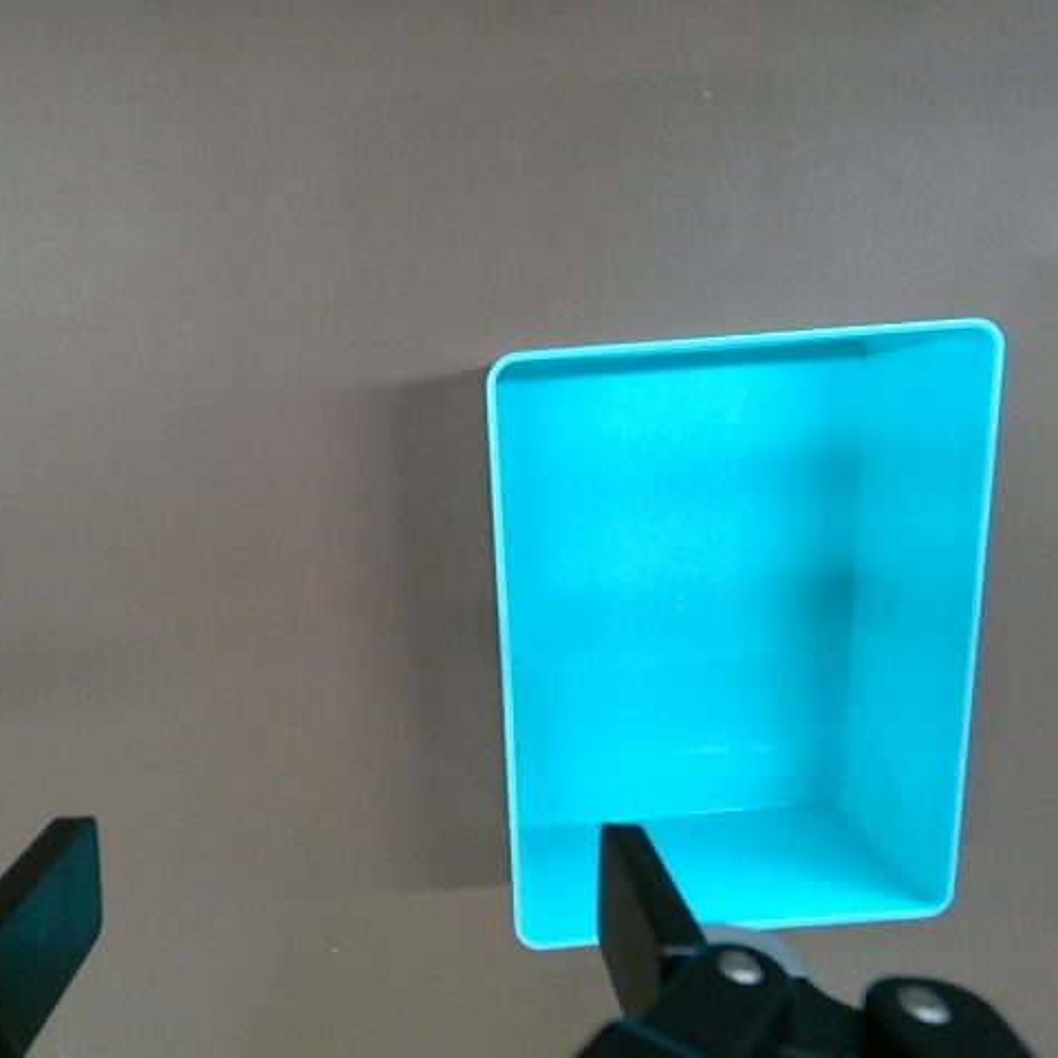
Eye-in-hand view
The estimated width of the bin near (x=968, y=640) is 25.3 cm.
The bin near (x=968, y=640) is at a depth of 43.2 cm.
